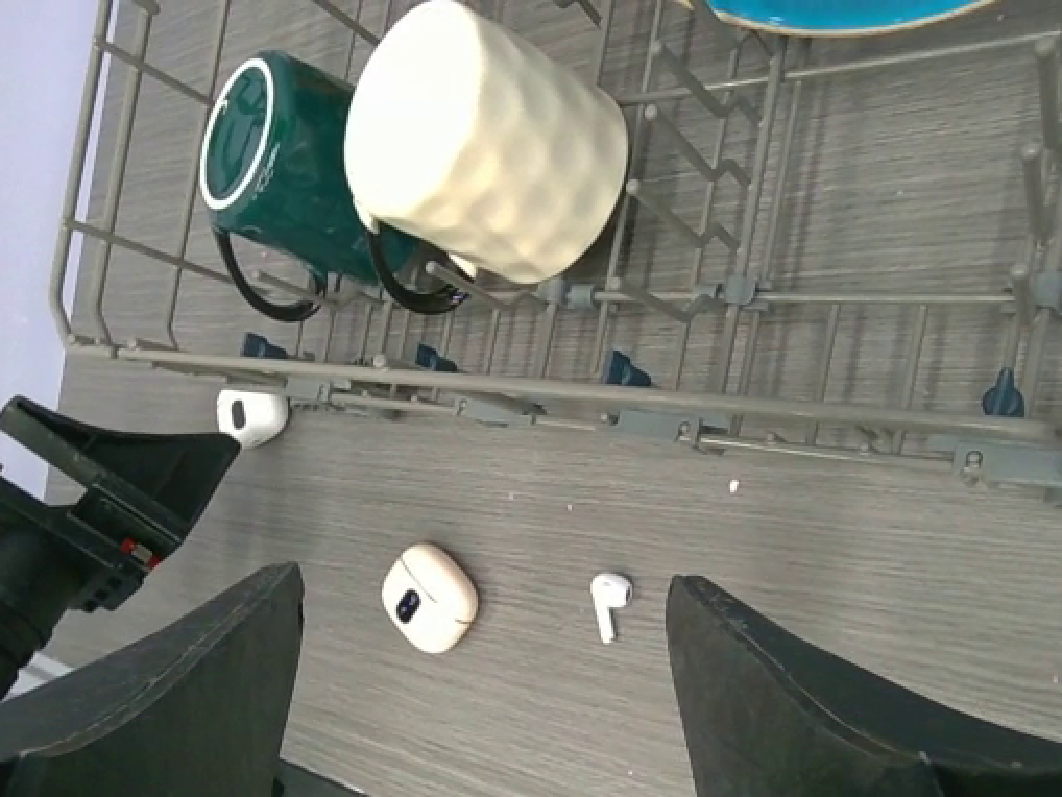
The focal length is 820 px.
<question>What does the white charging case @ [430, 595] measure across in metres?</question>
<answer>0.052</answer>
<question>From the rack @ [685, 334], how far is the white charging case @ [430, 595] in metres?</question>
<answer>0.173</answer>
